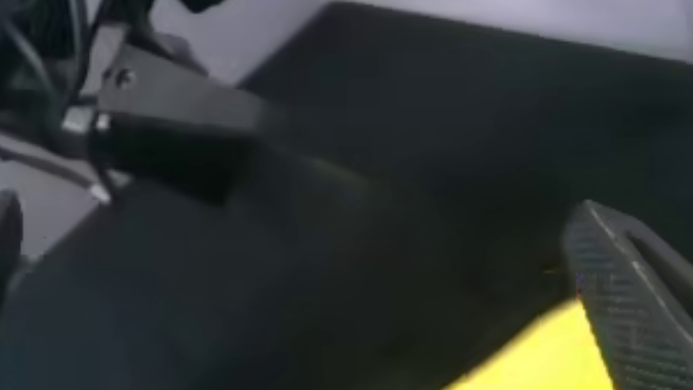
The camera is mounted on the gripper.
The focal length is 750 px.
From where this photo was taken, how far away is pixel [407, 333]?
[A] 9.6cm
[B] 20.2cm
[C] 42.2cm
[C]
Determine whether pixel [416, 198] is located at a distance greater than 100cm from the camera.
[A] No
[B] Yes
[A]
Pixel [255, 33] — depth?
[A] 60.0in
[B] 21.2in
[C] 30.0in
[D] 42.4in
[C]
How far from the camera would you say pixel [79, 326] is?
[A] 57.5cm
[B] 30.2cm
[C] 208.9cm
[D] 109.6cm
[A]
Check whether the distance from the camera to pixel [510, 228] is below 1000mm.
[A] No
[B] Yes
[B]
